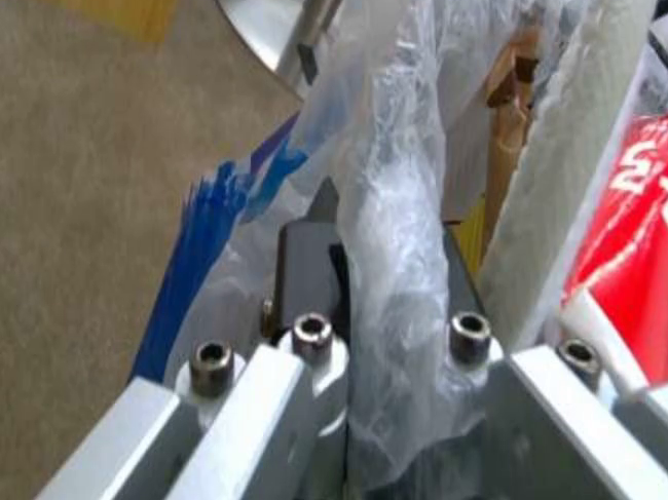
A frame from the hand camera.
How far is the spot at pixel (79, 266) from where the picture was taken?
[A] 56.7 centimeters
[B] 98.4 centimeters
A
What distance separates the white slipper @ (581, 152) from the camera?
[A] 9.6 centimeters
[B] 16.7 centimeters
A
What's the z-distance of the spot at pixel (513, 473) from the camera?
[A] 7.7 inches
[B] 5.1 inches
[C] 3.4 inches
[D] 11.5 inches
C
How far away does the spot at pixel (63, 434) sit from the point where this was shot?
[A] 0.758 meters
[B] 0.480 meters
B
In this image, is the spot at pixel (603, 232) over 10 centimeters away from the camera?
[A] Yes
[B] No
A
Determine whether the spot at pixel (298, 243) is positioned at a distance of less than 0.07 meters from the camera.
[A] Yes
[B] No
B
